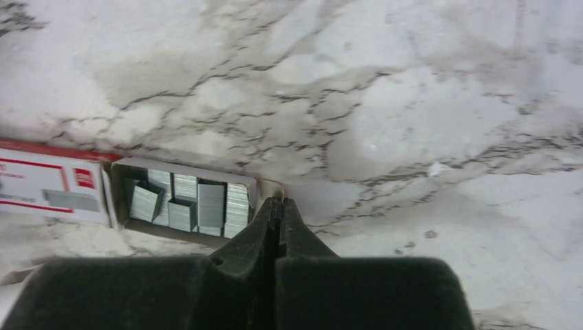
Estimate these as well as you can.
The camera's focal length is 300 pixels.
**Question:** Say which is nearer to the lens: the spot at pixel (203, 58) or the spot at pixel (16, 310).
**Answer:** The spot at pixel (16, 310).

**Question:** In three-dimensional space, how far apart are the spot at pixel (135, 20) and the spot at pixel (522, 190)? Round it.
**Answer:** ~19 centimeters.

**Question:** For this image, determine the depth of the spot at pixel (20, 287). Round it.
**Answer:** ~17 centimeters.

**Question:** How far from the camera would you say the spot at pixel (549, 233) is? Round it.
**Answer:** ~15 centimeters.

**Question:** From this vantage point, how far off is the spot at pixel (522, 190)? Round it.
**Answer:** ~14 centimeters.

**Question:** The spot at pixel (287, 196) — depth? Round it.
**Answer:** ~15 centimeters.

